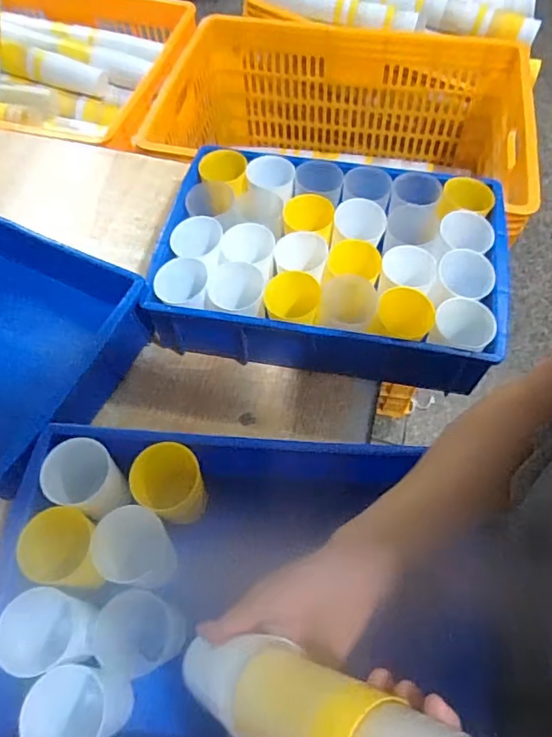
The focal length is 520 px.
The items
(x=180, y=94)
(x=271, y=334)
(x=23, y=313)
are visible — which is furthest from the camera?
(x=180, y=94)

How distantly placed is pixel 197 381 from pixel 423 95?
2.709ft

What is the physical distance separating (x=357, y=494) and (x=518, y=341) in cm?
118.4

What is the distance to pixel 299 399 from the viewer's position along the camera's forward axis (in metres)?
0.633

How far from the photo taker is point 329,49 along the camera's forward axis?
102.3cm

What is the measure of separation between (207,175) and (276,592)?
525mm

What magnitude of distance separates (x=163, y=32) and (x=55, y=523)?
1.062 meters

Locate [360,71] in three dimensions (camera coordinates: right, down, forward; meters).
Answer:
(0.173, -0.611, 1.046)

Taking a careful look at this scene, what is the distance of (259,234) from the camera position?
2.036 feet

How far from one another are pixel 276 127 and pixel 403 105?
0.984ft

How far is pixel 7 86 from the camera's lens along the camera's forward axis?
1011 millimetres

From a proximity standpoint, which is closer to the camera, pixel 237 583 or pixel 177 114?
pixel 237 583

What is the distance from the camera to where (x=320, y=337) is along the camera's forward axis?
22.16 inches

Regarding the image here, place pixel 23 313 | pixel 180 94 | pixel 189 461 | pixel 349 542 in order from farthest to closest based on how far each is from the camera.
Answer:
pixel 180 94
pixel 23 313
pixel 189 461
pixel 349 542

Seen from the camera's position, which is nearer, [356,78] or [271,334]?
[271,334]

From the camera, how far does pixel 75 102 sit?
1.041 meters

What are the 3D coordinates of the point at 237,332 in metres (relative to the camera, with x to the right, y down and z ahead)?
(-0.044, -0.041, 0.584)

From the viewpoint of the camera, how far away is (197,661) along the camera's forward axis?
397 millimetres

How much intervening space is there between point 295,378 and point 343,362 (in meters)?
0.070

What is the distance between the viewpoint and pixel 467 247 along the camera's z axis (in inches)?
23.44

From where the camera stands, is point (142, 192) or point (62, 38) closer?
point (142, 192)

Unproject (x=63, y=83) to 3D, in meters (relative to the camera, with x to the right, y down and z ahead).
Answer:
(-0.434, -0.580, 1.040)

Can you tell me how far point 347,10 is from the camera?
1029mm
